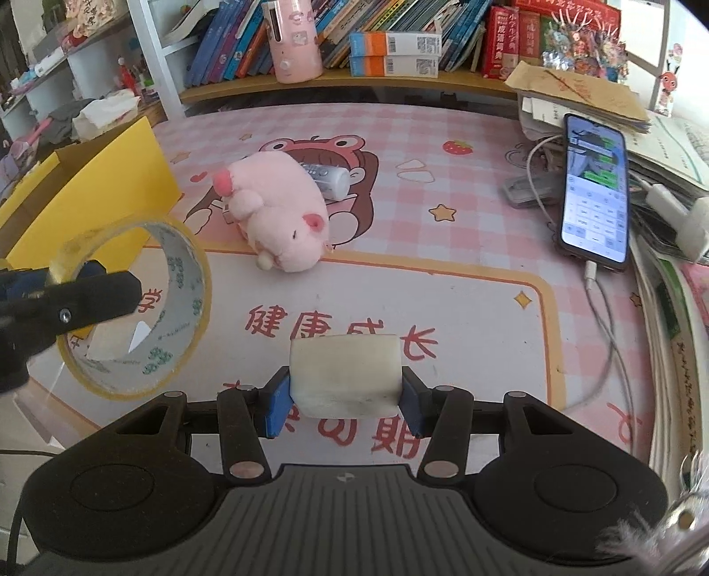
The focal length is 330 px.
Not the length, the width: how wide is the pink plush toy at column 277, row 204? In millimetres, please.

I'd put it at 68 mm.

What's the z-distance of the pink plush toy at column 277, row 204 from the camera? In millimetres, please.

232 mm, roughly.

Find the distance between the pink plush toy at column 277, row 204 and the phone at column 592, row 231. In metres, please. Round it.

Roughly 0.27 m.

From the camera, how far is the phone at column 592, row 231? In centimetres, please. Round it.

22 cm.

